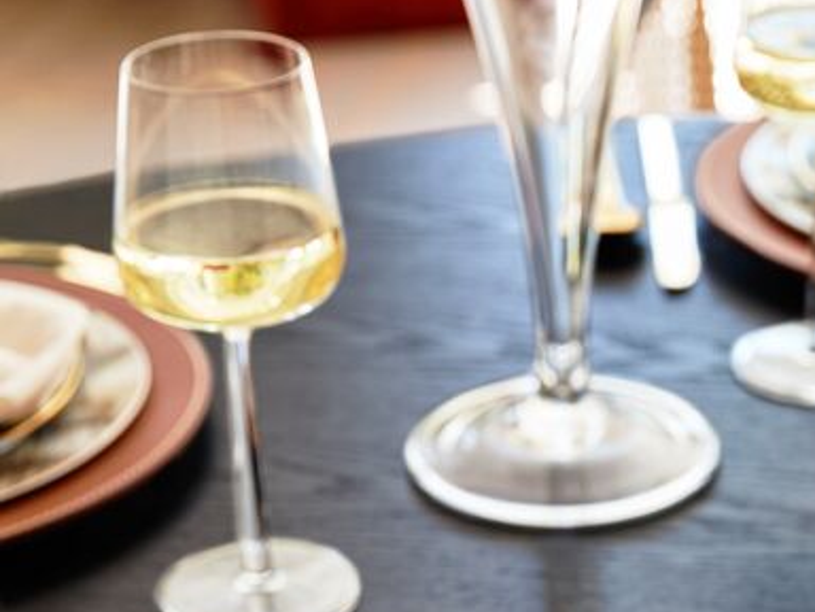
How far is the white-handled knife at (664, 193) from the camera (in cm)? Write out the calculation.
Opposite edges: (657, 113), (680, 294)
True span parallel to the image plane ~ 12.1 cm
Apparent span = sqrt((680 - 657)**2 + (294 - 113)**2) = 182 px
Focal length ~ 2340 px
Depth = focal length * true span / apparent span = 2340 * 12.1 / 182 = 155.6 cm
